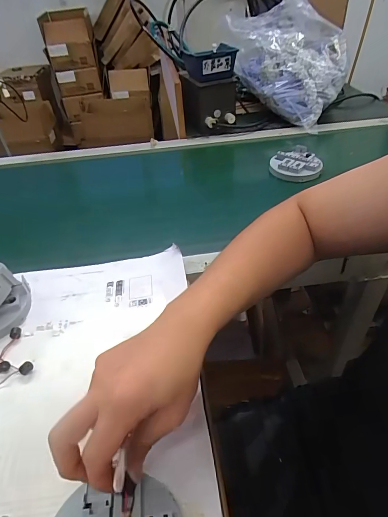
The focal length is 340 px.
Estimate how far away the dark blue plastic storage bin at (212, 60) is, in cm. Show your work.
Opposite edges: (180, 56), (238, 50)
Physical span ≈ 13.7 cm
Span in pixels = √((238 - 180)² + (56 - 50)²) = 58 px
Depth = focal length · physical span / span in pixels = 340 · 13.7 / 58 = 80.3 cm
